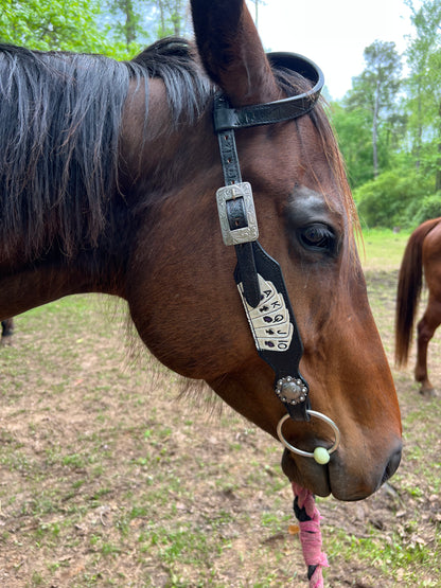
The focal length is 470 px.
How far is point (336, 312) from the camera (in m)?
0.57
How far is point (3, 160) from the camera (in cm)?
49.4
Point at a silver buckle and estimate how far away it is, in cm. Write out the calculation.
Location: (249, 211)
Edge pixels: (233, 183), (240, 244)
Span in the image = sqrt((240 - 233)^2 + (244 - 183)^2) = 61 px
Physical span: about 6.8 cm
Distance = focal length * physical span / span in the image = 470 * 6.8 / 61 = 52.4 cm
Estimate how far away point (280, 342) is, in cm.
54.4
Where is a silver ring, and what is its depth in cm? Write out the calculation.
Location: (309, 452)
Edge pixels: (278, 435), (339, 431)
Span in the image = sqrt((339 - 278)^2 + (435 - 431)^2) = 61 px
Physical span: about 7.5 cm
Distance = focal length * physical span / span in the image = 470 * 7.5 / 61 = 57.8 cm
